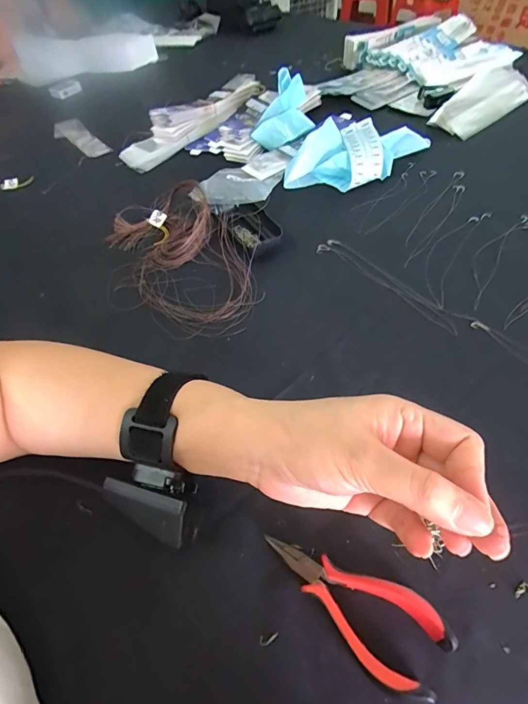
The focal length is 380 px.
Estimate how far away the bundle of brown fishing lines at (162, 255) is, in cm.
43.4
